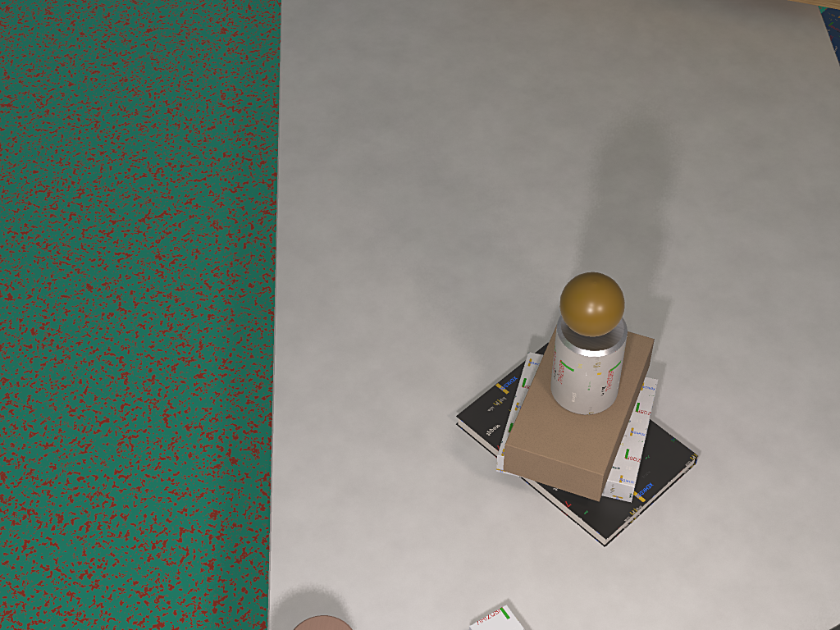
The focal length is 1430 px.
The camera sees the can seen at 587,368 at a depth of 1.49 metres.
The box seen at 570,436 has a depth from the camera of 1.54 metres.
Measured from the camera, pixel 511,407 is 1.67 metres away.
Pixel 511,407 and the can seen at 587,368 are 0.20 metres apart.
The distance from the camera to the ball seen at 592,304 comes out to 1.44 metres.
